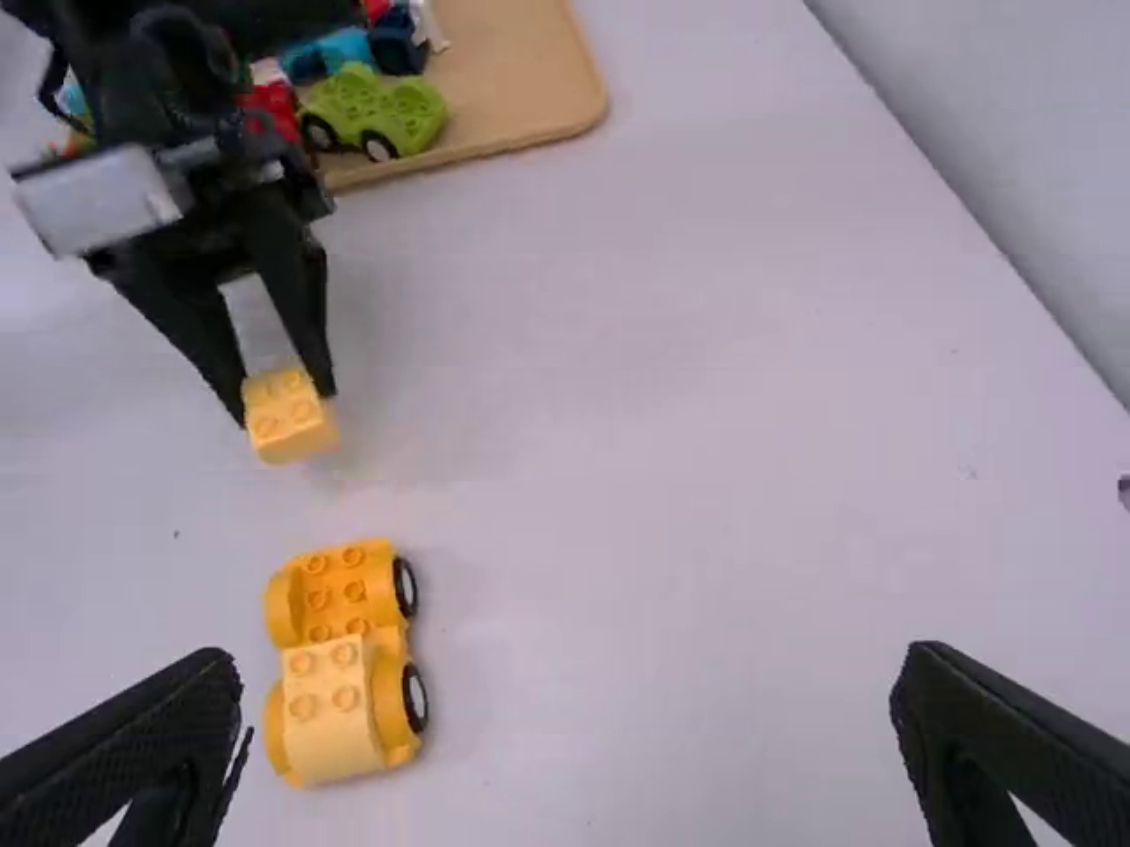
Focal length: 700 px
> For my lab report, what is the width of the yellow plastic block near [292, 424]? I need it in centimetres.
It measures about 3.4 cm.
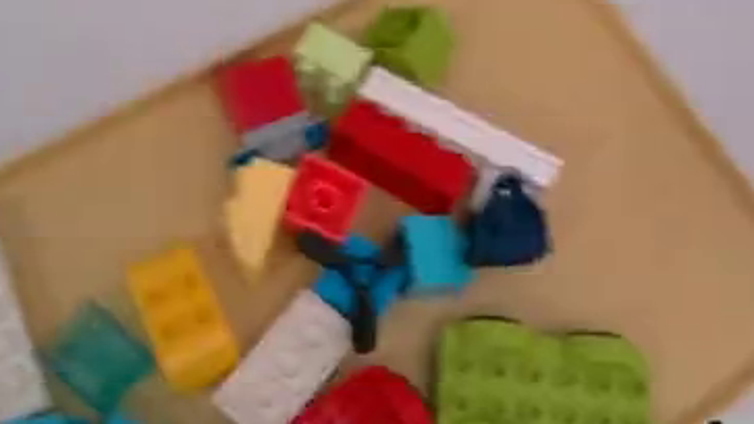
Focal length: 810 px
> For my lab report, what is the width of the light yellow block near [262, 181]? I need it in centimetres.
It measures about 2.4 cm.
